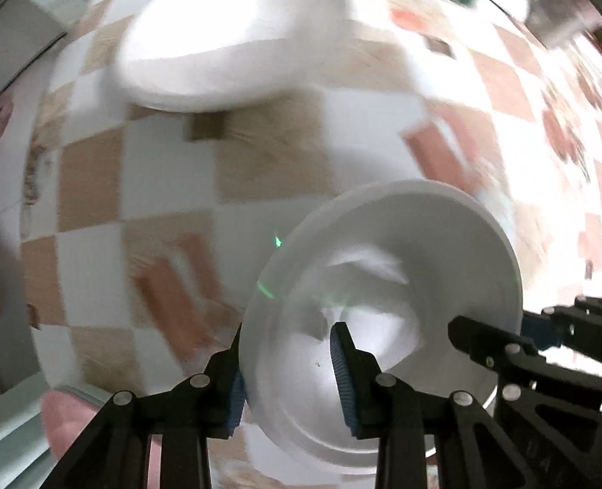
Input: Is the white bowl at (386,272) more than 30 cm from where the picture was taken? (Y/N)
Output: N
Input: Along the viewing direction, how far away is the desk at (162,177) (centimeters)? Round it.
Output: approx. 13 cm
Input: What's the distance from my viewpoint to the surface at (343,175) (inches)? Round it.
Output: approx. 5 in
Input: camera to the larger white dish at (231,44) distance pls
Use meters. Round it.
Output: approx. 0.13 m
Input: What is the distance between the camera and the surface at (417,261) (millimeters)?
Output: approx. 129 mm
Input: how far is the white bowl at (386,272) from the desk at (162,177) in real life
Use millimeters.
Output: approx. 128 mm
